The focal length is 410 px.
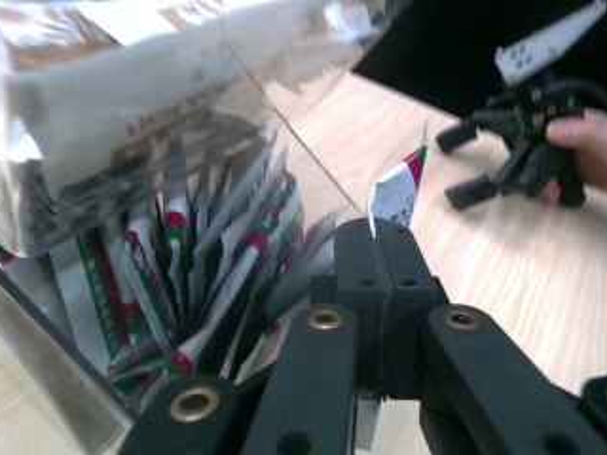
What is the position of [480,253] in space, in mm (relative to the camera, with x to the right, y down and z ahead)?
(143, 21, 323)

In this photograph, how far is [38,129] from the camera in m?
0.063

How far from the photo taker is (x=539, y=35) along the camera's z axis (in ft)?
1.005

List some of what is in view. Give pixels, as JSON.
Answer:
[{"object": "thin white packet", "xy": [397, 194]}]

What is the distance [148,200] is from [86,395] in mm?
88

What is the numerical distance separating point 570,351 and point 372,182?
202 millimetres

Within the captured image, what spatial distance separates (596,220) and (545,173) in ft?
0.399

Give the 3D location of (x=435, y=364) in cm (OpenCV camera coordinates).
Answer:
(2.2, 2.3, 6.7)

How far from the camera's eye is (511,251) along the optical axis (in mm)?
330

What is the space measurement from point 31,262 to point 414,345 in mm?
121

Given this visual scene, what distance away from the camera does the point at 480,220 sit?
0.353 meters

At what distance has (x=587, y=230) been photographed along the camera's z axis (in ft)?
1.199

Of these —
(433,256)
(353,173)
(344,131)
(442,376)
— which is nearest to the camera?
(442,376)

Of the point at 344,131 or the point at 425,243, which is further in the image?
the point at 344,131

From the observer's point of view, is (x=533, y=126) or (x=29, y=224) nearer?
(x=29, y=224)

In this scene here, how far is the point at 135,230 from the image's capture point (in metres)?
0.137

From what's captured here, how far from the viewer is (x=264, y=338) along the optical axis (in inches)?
6.36

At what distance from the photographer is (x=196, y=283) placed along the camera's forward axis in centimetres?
14.7
